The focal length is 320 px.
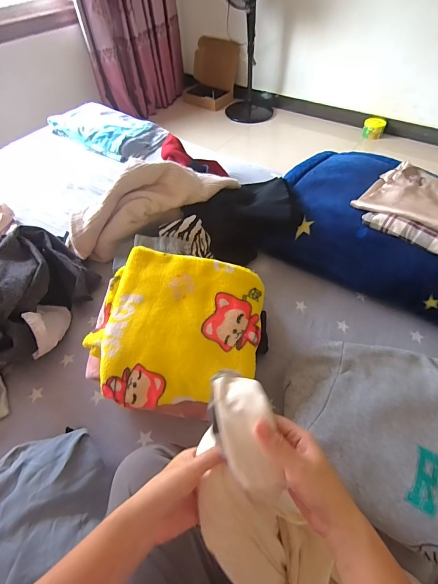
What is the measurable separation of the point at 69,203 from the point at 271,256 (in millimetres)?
729

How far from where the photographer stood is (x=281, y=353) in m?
0.72

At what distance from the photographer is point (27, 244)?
784 mm

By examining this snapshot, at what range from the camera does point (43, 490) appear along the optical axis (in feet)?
1.67

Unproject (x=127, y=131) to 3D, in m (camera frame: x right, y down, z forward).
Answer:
(-0.376, -0.660, 1.314)

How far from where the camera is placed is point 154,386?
0.53m

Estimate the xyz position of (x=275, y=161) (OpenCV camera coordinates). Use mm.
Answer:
(459, -1068, 2617)

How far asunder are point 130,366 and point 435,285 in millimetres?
641

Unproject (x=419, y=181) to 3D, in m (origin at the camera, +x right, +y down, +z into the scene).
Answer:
(0.510, -0.282, 0.813)

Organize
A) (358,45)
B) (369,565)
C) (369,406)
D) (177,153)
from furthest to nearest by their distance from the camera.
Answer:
1. (358,45)
2. (177,153)
3. (369,406)
4. (369,565)

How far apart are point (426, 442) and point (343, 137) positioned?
252.6 centimetres

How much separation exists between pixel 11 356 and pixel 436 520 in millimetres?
765

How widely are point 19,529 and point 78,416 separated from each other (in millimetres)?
201

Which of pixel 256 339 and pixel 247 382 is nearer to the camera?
pixel 247 382

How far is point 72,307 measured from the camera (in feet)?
2.73

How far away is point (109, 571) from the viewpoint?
29.0 cm

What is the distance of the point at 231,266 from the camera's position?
624 millimetres

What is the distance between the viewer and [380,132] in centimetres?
233.7

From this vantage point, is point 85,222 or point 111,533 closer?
point 111,533

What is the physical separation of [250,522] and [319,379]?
0.28 m

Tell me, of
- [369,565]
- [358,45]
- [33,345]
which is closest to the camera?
[369,565]

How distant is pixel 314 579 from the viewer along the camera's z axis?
423mm
